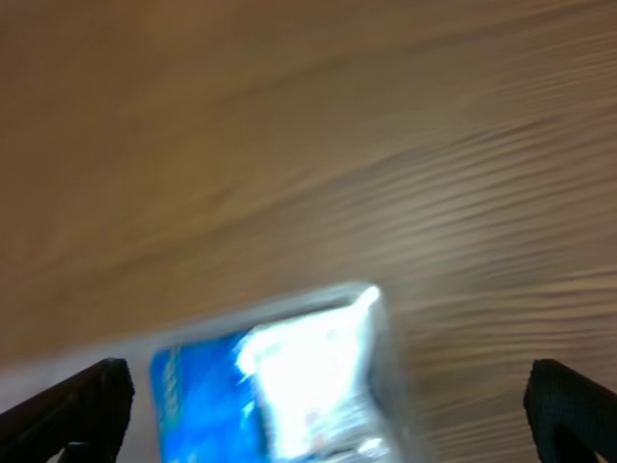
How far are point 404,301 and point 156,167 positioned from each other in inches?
10.02

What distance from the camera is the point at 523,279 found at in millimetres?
299

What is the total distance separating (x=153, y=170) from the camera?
0.393 metres

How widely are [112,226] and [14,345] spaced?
0.142 meters

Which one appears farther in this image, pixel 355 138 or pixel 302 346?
pixel 355 138

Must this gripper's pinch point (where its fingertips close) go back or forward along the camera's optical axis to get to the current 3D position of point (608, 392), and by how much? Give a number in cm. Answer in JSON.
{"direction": "back", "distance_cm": 2.3}

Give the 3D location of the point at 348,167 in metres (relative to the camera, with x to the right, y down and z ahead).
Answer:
(0.034, -0.053, 0.348)

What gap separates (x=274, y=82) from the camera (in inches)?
14.97

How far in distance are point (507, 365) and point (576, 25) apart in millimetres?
273

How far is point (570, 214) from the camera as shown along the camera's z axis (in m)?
0.299

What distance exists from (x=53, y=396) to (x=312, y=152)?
304 millimetres

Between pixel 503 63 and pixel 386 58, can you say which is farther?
pixel 386 58

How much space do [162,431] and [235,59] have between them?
0.322 m

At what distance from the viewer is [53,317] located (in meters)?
0.390

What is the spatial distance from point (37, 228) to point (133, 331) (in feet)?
0.491

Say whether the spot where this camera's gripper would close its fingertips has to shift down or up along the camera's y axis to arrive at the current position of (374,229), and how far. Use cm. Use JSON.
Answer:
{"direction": "up", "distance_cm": 3.6}

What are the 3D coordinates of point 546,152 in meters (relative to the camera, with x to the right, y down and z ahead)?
(0.183, -0.061, 0.311)

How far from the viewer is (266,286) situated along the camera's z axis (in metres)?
0.346

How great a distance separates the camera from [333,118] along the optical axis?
0.360m

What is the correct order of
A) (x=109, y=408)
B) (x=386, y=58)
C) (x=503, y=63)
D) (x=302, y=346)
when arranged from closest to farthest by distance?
(x=109, y=408), (x=302, y=346), (x=503, y=63), (x=386, y=58)

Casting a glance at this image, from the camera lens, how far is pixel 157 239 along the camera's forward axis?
1.242ft

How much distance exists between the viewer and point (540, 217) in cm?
30.4

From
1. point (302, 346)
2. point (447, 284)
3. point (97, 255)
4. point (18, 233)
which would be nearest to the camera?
point (302, 346)

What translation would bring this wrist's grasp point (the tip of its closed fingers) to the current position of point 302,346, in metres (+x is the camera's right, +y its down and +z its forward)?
(-0.007, 0.043, 0.186)

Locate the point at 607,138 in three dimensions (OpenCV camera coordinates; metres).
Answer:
(0.224, -0.070, 0.302)

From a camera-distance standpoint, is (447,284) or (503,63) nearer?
(447,284)

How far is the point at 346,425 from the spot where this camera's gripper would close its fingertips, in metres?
0.195
